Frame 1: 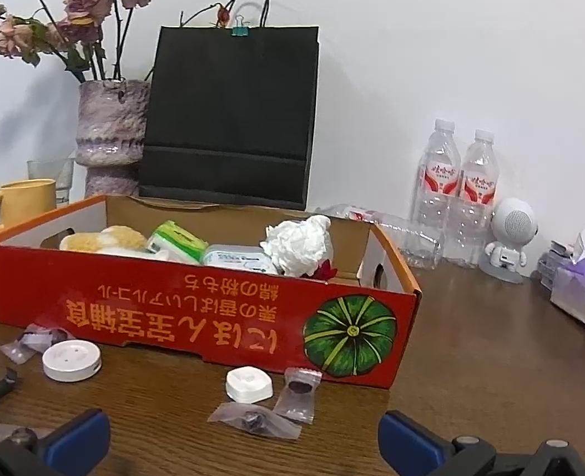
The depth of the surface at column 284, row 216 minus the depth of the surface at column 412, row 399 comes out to 21.2 cm.
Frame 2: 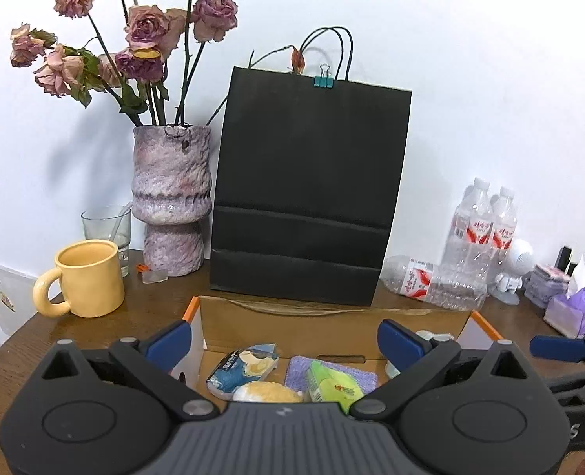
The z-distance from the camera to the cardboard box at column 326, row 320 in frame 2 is 29.9 cm.
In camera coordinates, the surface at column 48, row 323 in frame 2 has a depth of 27.7 cm.
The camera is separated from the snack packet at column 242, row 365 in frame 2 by 26.8 cm.
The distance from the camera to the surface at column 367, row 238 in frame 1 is 47.3 cm.
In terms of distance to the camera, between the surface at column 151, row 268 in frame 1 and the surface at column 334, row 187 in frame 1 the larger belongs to the surface at column 334, row 187 in frame 1.
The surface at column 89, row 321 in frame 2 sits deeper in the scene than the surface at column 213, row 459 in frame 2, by 26.7 cm.
